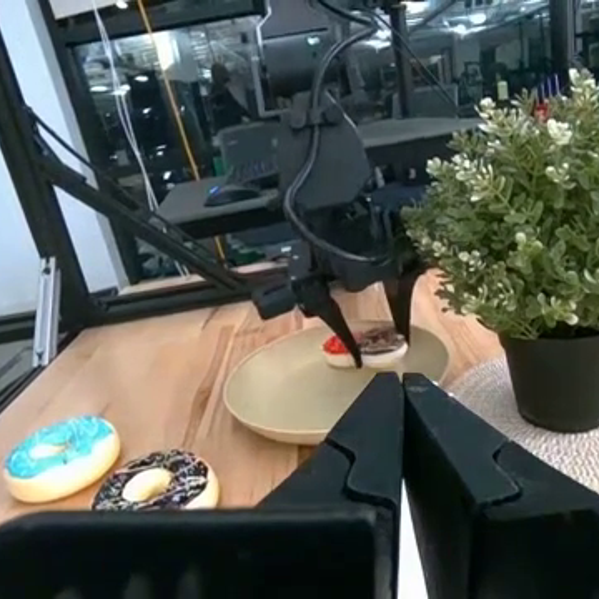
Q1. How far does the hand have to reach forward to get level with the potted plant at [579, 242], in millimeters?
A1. It's 189 mm.

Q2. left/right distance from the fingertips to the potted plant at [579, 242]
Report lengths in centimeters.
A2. Should be 11.2 cm right.

